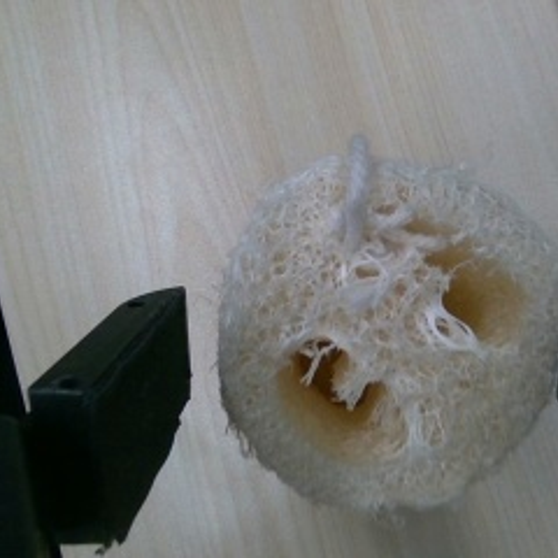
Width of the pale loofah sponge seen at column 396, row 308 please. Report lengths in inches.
2.3
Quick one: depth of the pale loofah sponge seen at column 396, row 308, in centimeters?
8.4
